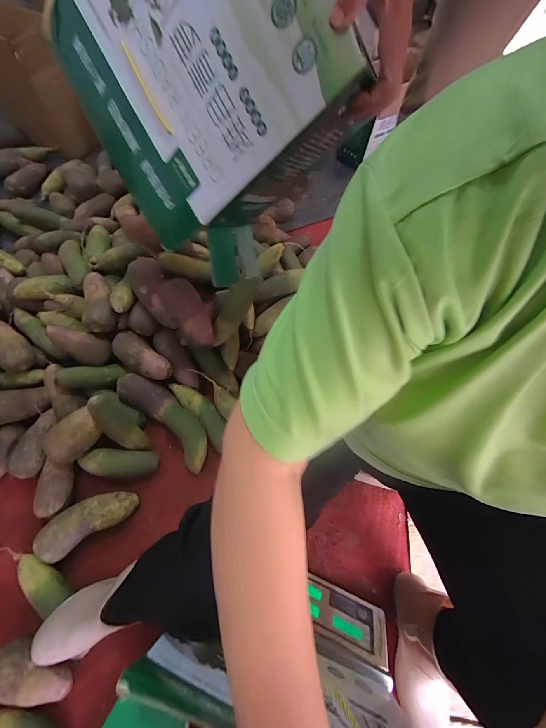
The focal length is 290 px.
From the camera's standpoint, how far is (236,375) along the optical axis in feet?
2.530

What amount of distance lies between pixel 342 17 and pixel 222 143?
0.575 ft

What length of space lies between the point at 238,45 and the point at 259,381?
0.389 meters

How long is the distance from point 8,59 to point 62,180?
34.6cm

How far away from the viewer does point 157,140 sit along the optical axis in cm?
41.2

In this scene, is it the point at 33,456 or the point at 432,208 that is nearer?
the point at 432,208

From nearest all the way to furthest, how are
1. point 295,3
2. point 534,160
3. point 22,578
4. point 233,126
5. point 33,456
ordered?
point 534,160 → point 295,3 → point 233,126 → point 22,578 → point 33,456

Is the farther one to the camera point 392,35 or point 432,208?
point 392,35

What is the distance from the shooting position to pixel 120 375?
29.25 inches

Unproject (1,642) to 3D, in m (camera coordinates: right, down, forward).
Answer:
(-0.513, 0.525, 0.553)

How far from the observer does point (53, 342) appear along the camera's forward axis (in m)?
0.684

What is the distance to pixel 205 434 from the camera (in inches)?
27.46

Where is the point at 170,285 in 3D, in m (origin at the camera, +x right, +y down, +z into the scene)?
(-0.229, -0.174, 0.651)

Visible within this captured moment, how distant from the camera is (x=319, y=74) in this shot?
0.990 ft

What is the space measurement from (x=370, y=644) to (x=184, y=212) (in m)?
0.808

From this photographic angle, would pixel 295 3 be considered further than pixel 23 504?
No

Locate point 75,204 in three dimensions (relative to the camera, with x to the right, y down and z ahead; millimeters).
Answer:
(-692, -560, 1027)

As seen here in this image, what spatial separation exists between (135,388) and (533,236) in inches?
28.83

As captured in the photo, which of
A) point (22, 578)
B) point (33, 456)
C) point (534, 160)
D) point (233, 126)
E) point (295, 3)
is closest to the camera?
point (534, 160)

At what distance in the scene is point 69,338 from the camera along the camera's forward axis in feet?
2.233

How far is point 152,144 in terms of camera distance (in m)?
0.422

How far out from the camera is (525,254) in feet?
0.429

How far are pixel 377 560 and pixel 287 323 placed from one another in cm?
67.0
